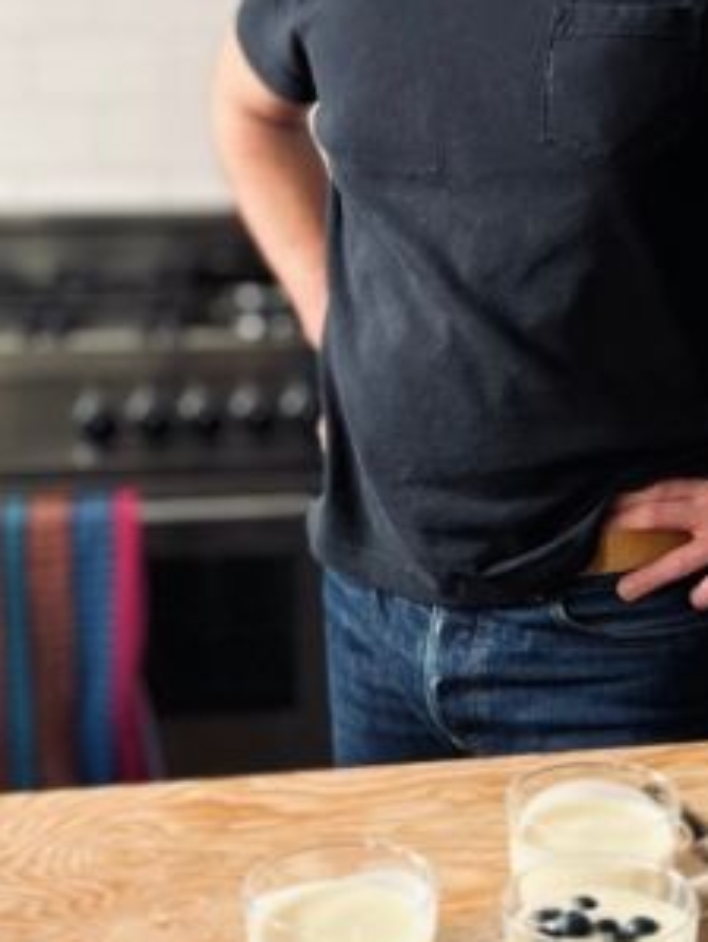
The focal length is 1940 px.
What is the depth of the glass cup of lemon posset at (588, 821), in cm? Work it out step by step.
Opposite edges: (506, 825), (682, 812)
Real span: about 10.5 cm
Span in pixels = sqrt((682 - 506)^2 + (825 - 812)^2) = 176 px
Depth = focal length * real span / span in pixels = 1940 * 10.5 / 176 = 115.7 cm
